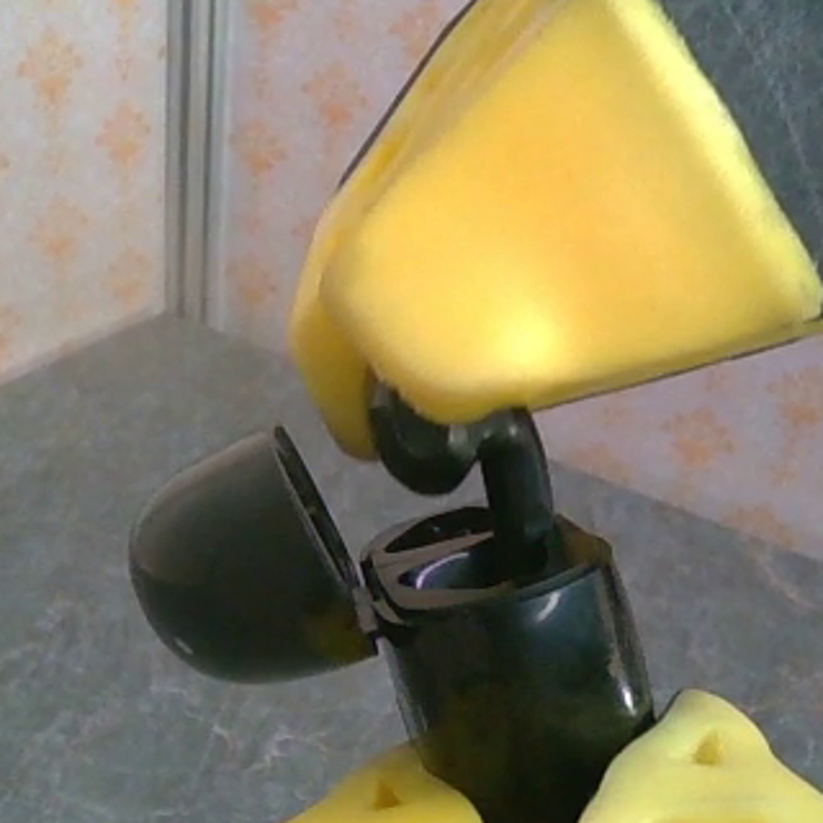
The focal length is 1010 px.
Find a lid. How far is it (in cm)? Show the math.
Pixel: (243, 572)
Edge pixels: (193, 465), (290, 678)
Apparent size = sqrt((290 - 193)^2 + (678 - 465)^2) = 234 px
Physical size ≈ 2.4 cm
Depth = focal length * physical size / apparent size = 1010 * 2.4 / 234 = 10.4 cm
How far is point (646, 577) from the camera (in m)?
0.69
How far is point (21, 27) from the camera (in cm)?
69.2
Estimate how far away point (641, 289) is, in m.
0.08
